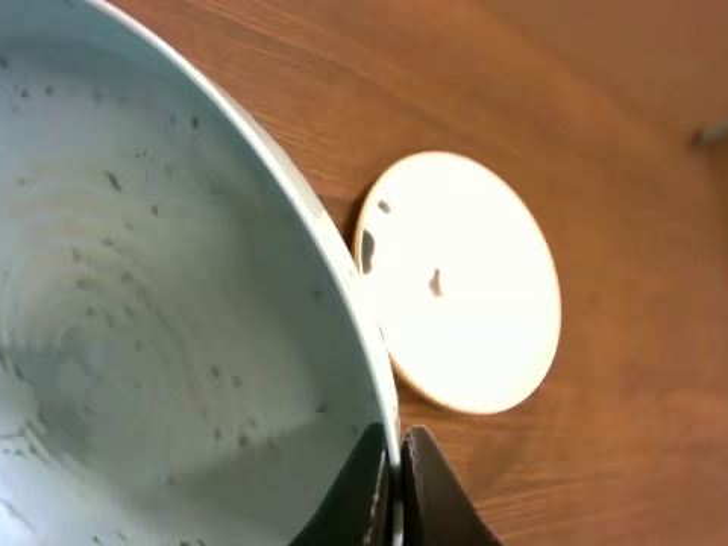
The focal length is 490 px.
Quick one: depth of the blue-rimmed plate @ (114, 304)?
Roughly 13.2 cm.

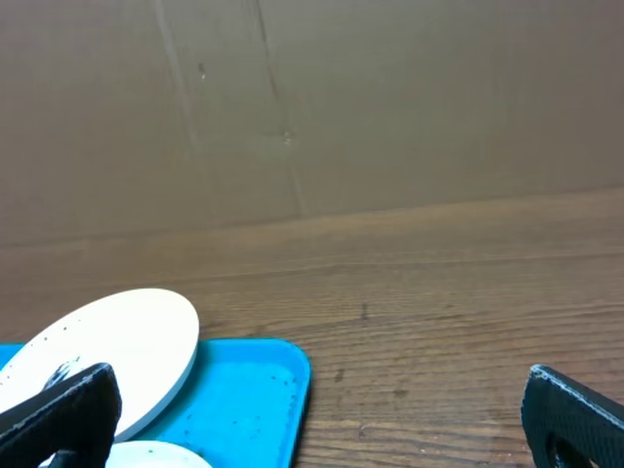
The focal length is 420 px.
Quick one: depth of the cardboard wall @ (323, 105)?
Roughly 57.3 cm.

